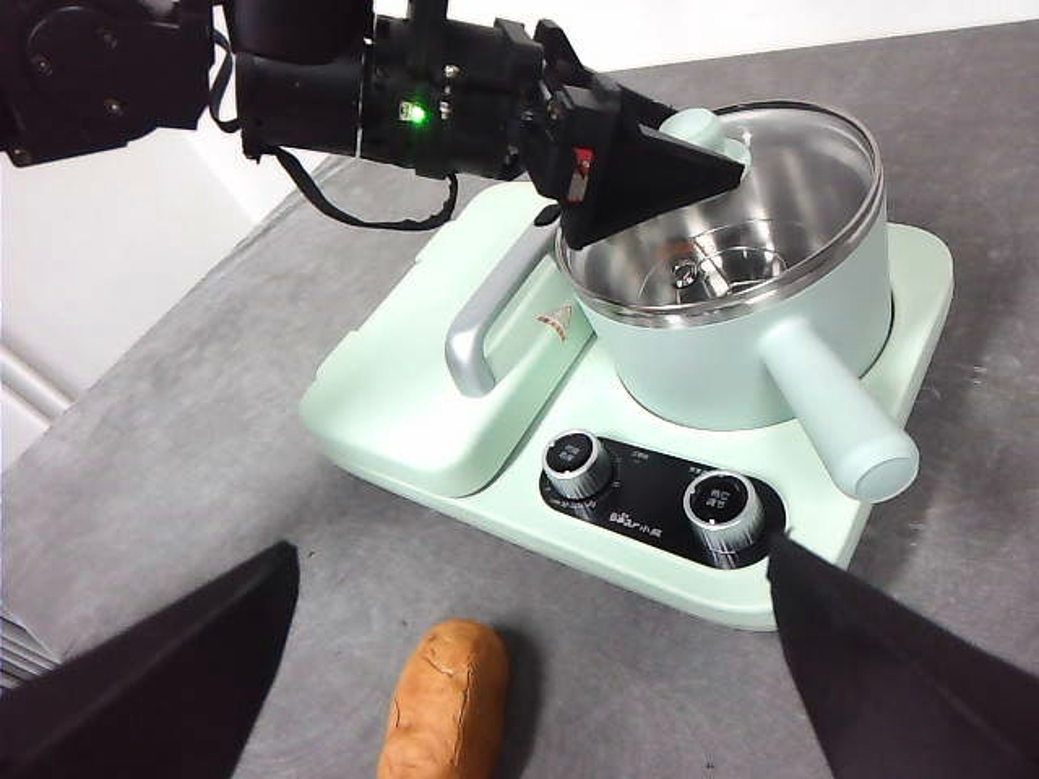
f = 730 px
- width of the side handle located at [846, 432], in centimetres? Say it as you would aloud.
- three centimetres
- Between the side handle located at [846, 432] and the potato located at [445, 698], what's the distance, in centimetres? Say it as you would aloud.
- twenty-two centimetres
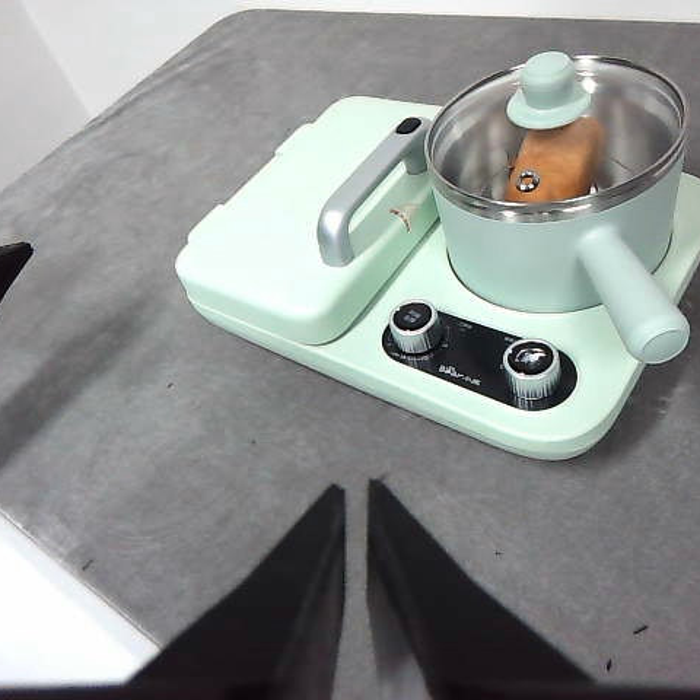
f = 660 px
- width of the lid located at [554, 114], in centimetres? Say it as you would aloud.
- ten centimetres
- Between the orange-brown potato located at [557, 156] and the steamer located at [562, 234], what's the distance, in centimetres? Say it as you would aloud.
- six centimetres
